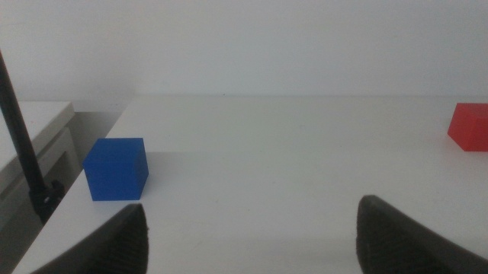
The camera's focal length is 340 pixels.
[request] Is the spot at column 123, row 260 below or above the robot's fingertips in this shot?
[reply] below
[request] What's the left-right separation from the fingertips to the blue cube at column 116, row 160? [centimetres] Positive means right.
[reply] -13.7
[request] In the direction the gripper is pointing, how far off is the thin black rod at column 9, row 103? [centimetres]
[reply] 30.6
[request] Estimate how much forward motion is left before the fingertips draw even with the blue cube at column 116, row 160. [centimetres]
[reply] 22.8
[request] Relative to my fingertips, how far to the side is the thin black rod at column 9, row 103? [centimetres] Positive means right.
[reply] -28.5
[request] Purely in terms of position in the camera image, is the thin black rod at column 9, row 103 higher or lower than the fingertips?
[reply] higher
